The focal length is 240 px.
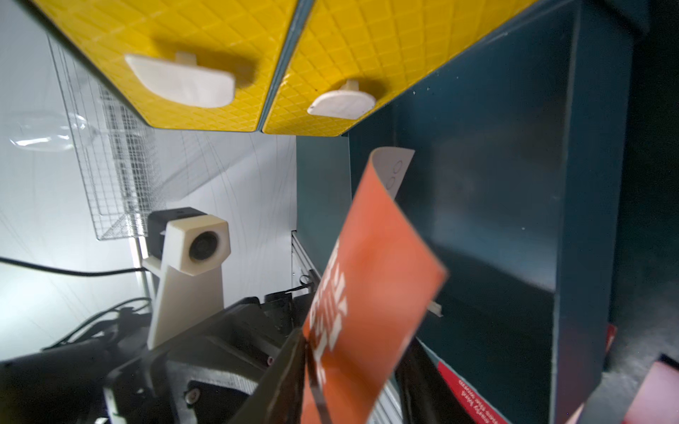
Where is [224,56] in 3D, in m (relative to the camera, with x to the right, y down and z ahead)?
(-0.049, -0.059, 0.098)

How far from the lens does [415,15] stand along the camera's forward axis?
0.086m

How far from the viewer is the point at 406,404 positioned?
0.074 meters

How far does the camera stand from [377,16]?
0.085 meters

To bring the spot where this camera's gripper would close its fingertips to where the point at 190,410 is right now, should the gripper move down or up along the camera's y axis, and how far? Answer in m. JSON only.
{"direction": "down", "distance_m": 0.052}

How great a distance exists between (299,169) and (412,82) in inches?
22.19

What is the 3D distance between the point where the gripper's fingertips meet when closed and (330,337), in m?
0.013

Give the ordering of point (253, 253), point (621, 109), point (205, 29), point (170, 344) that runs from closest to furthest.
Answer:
point (205, 29) → point (621, 109) → point (170, 344) → point (253, 253)

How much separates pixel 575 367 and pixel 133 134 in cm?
78.1

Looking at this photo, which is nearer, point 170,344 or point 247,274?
point 170,344

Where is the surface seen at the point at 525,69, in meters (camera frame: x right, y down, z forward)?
(0.118, -0.084, 0.154)

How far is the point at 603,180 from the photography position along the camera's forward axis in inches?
4.20

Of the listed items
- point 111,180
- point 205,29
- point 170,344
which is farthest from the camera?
point 111,180

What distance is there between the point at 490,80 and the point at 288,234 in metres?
0.715

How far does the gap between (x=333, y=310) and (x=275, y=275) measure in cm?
79.1

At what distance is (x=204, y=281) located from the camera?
0.158 metres

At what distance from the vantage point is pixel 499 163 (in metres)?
0.173

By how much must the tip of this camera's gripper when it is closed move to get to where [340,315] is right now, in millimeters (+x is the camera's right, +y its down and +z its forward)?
(-2, -15, -11)

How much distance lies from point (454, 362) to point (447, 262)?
0.300 feet

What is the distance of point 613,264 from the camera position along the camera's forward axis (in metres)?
0.125

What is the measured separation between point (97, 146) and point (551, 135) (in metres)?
0.782

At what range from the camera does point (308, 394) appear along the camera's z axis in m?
0.088

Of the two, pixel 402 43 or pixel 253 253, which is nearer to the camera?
pixel 402 43

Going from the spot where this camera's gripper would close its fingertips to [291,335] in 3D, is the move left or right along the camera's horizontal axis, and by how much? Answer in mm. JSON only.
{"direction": "left", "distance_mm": 20}

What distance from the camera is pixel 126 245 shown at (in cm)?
61.5

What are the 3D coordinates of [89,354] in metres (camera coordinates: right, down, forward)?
(-0.175, 0.094, 0.163)

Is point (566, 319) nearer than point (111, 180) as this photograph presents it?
Yes
